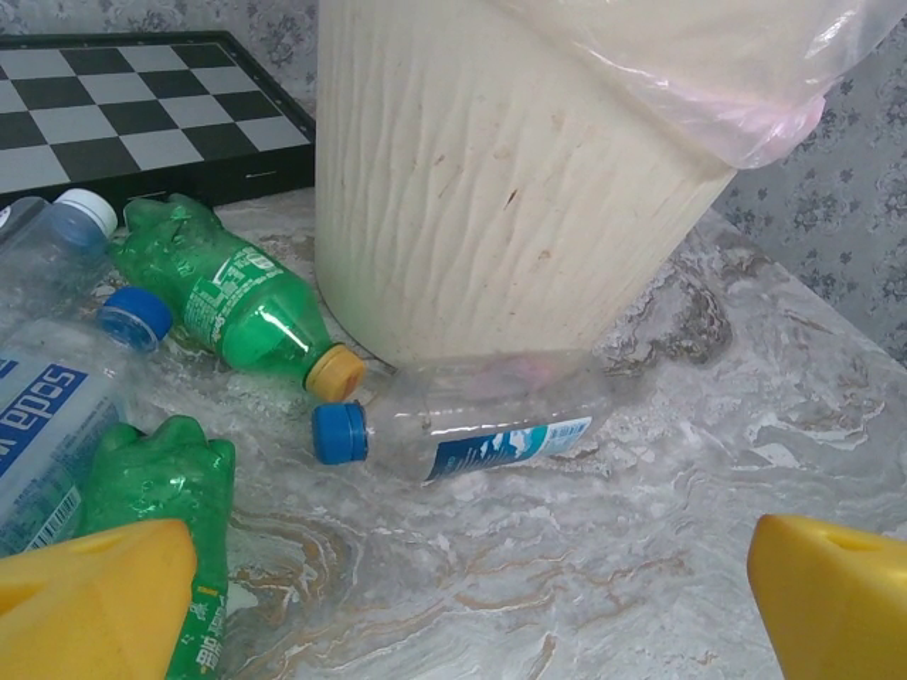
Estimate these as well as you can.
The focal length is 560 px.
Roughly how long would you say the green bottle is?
0.157m.
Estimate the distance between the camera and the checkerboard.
0.379m.
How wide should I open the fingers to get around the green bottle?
0.058m.
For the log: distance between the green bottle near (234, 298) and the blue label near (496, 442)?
0.153m.
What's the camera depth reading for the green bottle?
0.285m.
